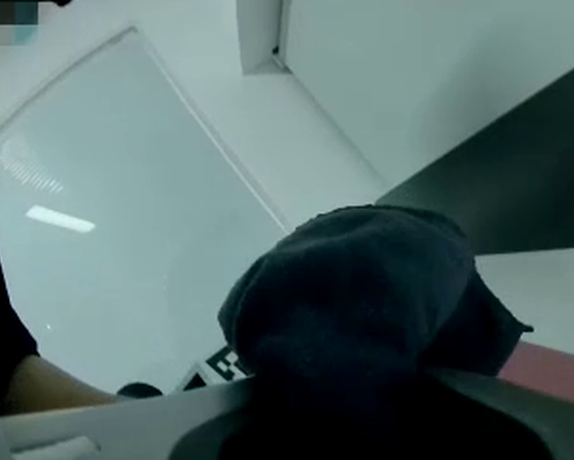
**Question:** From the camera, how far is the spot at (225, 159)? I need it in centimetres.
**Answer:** 108.3 centimetres from the camera.

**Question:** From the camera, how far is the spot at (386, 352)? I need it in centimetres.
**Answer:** 8.0 centimetres from the camera.

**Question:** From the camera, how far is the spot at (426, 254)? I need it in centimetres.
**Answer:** 9.6 centimetres from the camera.

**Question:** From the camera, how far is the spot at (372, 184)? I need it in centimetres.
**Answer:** 99.3 centimetres from the camera.

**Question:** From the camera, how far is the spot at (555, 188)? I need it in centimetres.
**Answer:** 27.3 centimetres from the camera.

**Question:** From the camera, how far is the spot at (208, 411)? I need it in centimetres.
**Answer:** 7.0 centimetres from the camera.

